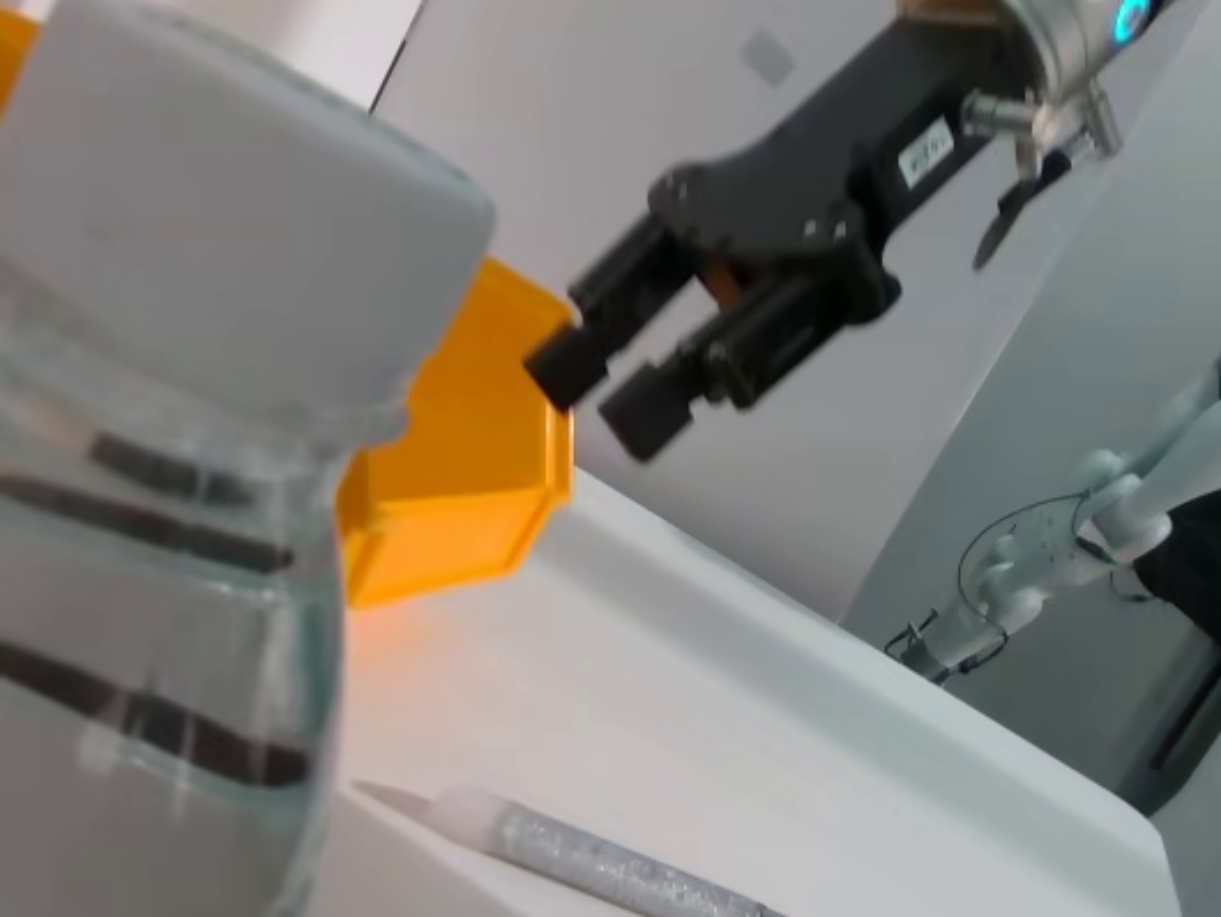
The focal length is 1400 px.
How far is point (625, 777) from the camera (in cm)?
47.1
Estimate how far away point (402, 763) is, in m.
0.402
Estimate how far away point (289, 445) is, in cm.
9.6
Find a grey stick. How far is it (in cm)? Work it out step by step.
Location: (625, 876)
Edge pixels: (597, 896), (618, 843)
Size in the image = sqrt((618 - 597)**2 + (896 - 843)**2) = 57 px
Real size ~ 1.7 cm
Distance = focal length * real size / size in the image = 1400 * 1.7 / 57 = 41.8 cm
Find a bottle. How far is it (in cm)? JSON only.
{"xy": [162, 616], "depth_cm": 9.6}
